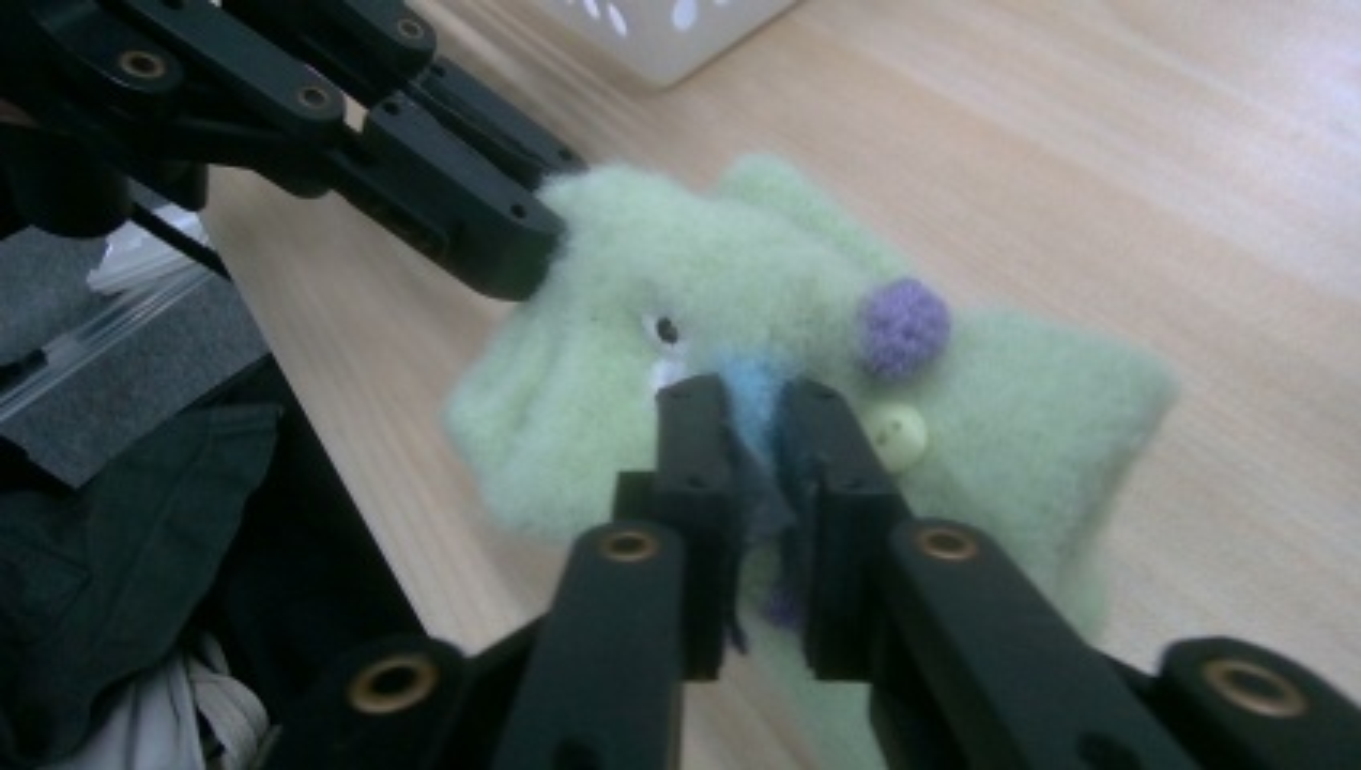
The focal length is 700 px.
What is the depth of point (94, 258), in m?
1.287
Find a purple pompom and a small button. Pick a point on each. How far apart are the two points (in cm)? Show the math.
Purple pompom: pixel (903, 328), depth ≈ 10.1 cm
Small button: pixel (900, 431), depth ≈ 9.9 cm
Difference across the image ≈ 1.5 cm
Depth difference = 10.1 − 9.9 = 0.2 cm
Total distance = √(difference across the image² + depth difference²) = √(1.5² + 0.2²) = 1.5 cm
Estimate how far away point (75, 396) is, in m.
1.123
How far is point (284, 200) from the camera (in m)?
0.233
